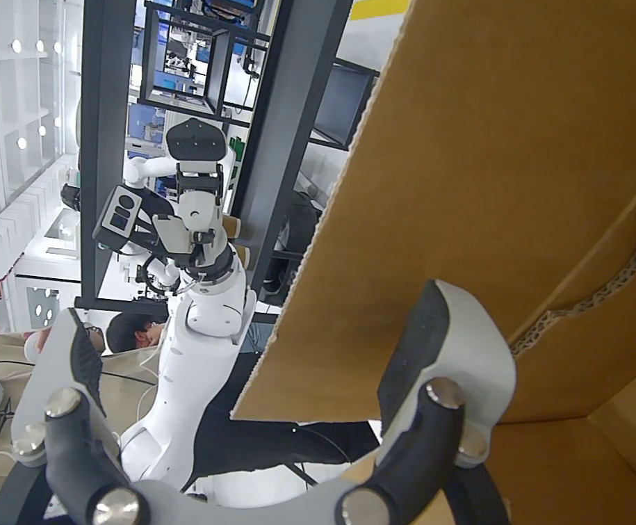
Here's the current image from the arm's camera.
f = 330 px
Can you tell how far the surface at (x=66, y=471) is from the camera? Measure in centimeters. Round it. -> 6
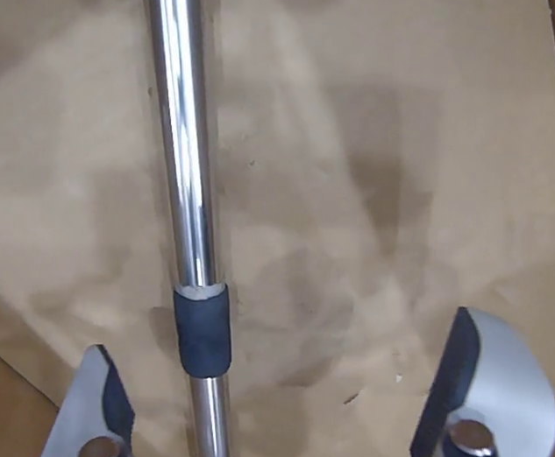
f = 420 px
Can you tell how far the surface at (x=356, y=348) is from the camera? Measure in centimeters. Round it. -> 18
